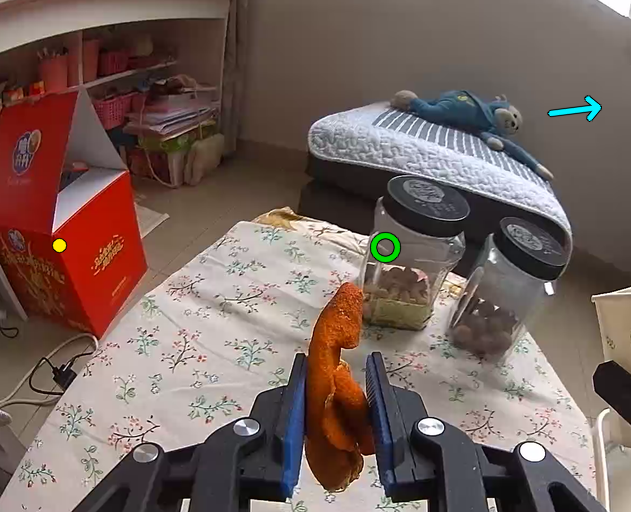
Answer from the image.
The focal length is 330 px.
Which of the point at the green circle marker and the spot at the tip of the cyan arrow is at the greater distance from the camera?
the spot at the tip of the cyan arrow
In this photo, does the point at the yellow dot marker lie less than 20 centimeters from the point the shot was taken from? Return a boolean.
false
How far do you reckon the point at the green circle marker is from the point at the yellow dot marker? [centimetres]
roughly 53.7 centimeters
